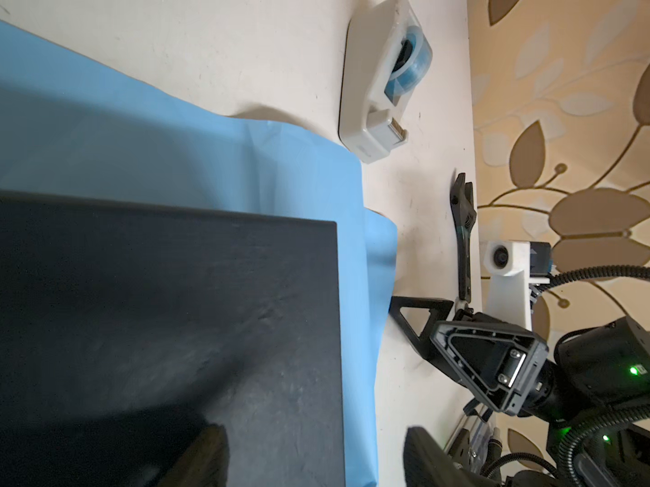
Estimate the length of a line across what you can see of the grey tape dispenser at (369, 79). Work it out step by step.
Real size ~ 6.4 cm
Edges: (342, 76), (417, 85)
Size in the image = sqrt((417 - 342)**2 + (85 - 76)**2) = 76 px
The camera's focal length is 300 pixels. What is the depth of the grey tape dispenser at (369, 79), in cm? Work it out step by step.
Distance from the camera = focal length * real size / size in the image = 300 * 6.4 / 76 = 25.3 cm
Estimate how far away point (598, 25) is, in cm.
49.0
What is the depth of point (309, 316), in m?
0.13
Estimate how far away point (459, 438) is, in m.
0.48
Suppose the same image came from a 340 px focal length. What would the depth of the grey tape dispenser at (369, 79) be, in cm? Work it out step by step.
Distance from the camera = focal length * real size / size in the image = 340 * 6.4 / 76 = 28.6 cm
